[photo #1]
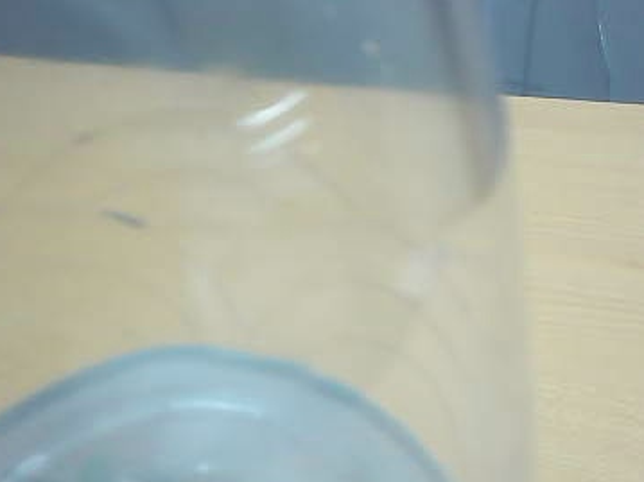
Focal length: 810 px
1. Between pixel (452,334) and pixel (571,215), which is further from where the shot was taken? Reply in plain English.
Of pixel (571,215) and pixel (452,334), the more remote from the camera is pixel (571,215).
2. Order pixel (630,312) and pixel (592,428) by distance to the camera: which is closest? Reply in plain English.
Of pixel (630,312) and pixel (592,428), the one in front from the camera's view is pixel (592,428).
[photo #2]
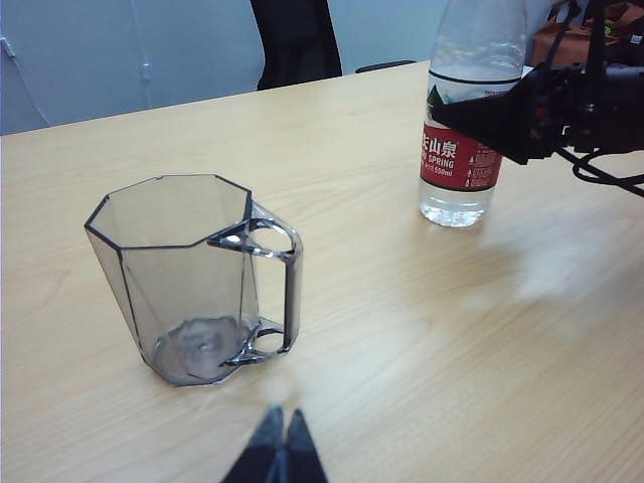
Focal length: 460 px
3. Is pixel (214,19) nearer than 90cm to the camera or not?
No
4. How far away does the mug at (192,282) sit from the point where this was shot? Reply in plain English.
The scene depth at the mug at (192,282) is 22.3cm.
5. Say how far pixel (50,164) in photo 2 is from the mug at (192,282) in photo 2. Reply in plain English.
Between pixel (50,164) in photo 2 and the mug at (192,282) in photo 2, the distance is 40.9cm.
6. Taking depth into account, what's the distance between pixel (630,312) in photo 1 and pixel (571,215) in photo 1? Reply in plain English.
A straight line from pixel (630,312) in photo 1 to pixel (571,215) in photo 1 would be 8.2cm long.
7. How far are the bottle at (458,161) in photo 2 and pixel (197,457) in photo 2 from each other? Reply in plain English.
From the bottle at (458,161) in photo 2 to pixel (197,457) in photo 2 it is 28.3cm.
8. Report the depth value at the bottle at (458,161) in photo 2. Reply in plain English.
Along the camera's viewing axis, the bottle at (458,161) in photo 2 is 37.3cm out.
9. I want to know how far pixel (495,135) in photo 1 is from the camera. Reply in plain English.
The scene depth at pixel (495,135) in photo 1 is 47.8cm.
